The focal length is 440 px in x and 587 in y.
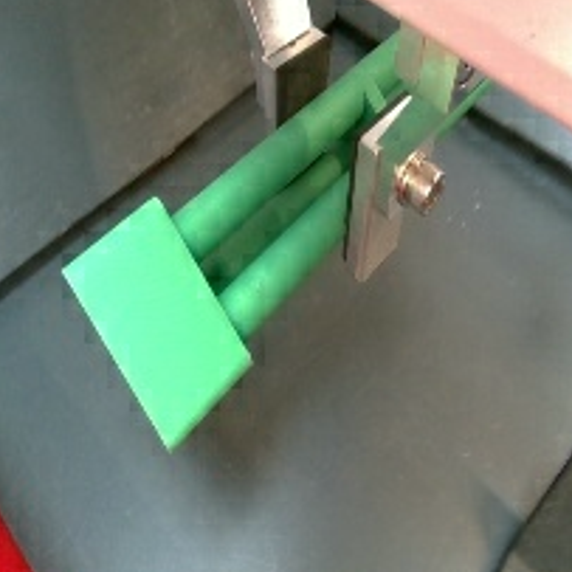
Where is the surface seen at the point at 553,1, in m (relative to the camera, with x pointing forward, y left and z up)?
(0.061, -0.038, 0.030)

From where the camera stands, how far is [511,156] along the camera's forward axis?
0.242 meters

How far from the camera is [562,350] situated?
18.6 cm

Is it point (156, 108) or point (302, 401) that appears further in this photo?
point (156, 108)

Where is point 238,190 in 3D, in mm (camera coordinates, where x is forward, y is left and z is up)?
(130, 14, 21)

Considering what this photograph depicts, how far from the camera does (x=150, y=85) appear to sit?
229 millimetres

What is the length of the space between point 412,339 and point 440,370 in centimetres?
1.5

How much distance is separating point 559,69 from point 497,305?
15.1cm

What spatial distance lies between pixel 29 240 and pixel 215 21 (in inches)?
5.07

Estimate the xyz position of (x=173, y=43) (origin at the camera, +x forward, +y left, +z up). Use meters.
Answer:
(0.234, 0.059, 0.095)

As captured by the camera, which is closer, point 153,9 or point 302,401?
point 302,401

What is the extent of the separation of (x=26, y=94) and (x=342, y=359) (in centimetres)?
16.5

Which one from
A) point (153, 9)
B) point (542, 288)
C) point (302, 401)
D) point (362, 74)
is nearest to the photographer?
point (362, 74)

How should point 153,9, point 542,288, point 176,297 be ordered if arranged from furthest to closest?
point 153,9 > point 542,288 > point 176,297

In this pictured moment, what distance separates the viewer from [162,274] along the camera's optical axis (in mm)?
112

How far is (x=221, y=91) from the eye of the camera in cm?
24.9

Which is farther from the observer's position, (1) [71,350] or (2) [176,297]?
(1) [71,350]

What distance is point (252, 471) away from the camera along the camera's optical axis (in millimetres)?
166

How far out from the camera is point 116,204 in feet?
0.747

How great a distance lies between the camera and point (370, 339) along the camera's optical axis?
0.626 feet

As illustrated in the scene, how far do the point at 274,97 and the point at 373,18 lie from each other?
0.166 meters

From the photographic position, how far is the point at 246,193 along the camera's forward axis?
131 millimetres
